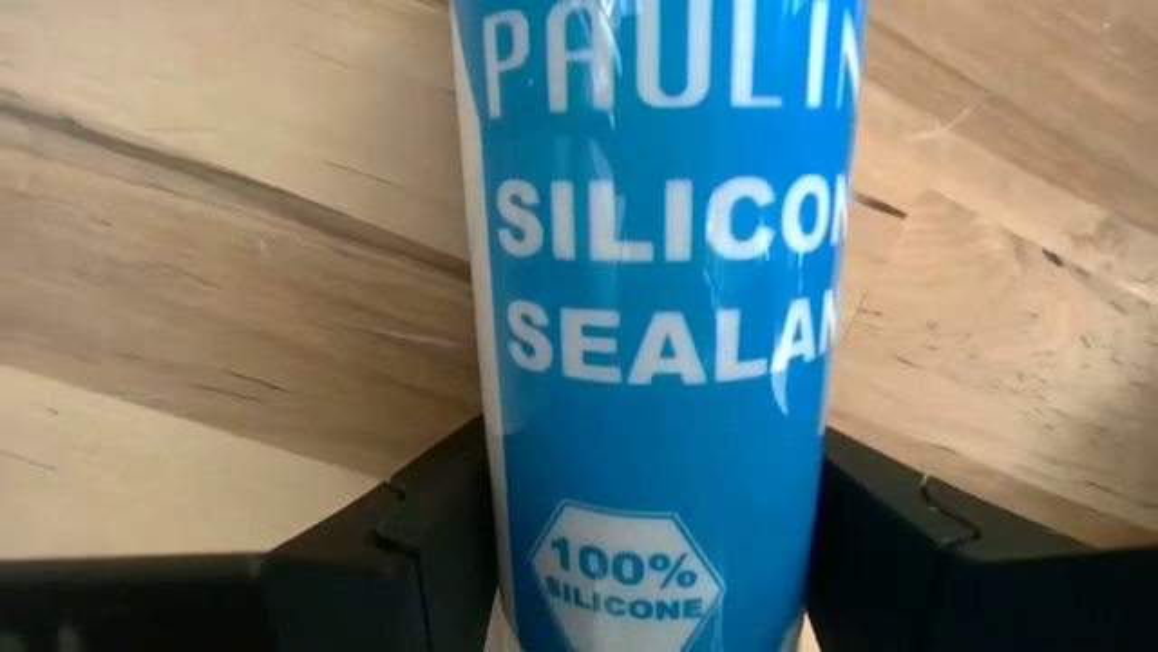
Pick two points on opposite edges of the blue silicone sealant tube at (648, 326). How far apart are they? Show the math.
Real size ≈ 4.2 cm
Edge pixels: (476, 326), (836, 326)
Apparent size = 836 - 476 = 360 px
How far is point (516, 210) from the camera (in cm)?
5.9
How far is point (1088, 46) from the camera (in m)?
0.10
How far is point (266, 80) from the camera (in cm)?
8.8
